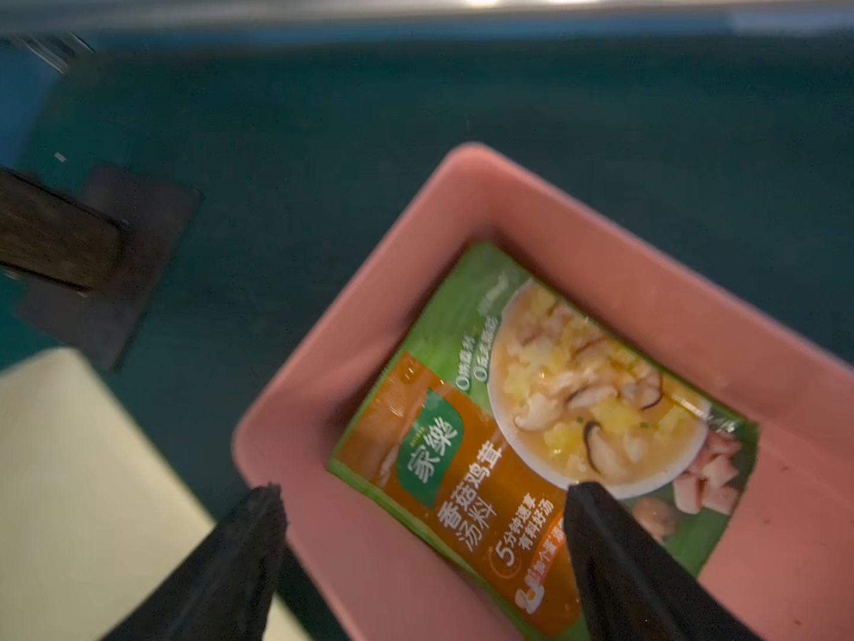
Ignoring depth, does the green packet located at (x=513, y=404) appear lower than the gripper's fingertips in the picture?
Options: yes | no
no
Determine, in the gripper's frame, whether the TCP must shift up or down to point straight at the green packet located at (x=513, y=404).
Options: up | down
down
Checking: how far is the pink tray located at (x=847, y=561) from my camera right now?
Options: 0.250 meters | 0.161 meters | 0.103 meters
0.161 meters
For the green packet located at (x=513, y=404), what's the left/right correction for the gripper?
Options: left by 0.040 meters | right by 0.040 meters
right by 0.040 meters
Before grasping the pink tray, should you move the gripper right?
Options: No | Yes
Yes
